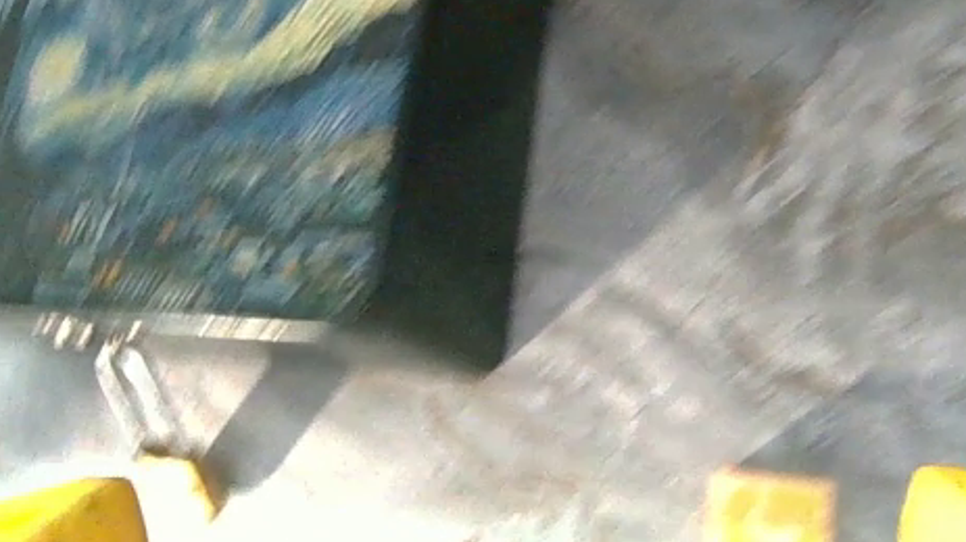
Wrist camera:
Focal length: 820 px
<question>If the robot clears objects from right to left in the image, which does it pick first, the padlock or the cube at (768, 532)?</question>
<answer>the cube</answer>
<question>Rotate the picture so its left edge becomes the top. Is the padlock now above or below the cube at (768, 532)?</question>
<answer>above</answer>
